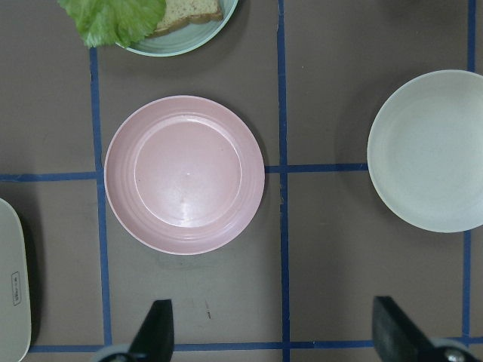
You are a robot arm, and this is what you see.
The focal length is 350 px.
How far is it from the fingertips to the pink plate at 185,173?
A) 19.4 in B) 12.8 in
B

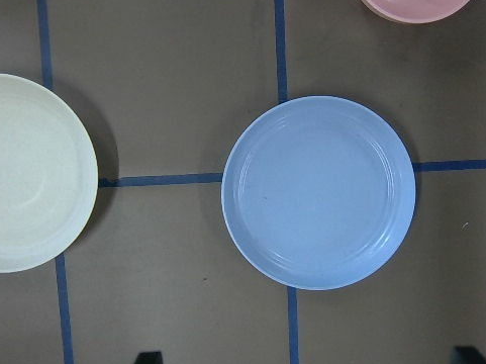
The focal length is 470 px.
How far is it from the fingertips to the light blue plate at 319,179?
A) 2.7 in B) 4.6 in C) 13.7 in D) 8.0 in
C

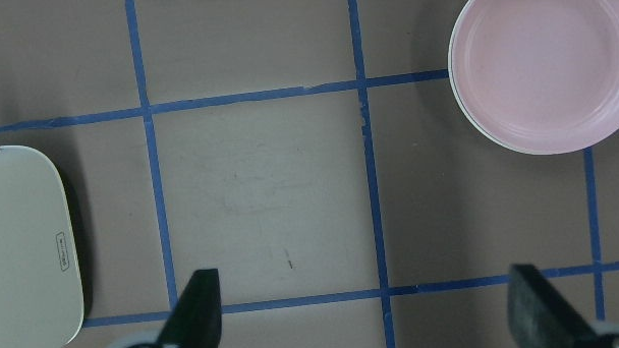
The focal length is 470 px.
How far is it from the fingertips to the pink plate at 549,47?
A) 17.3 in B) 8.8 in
A

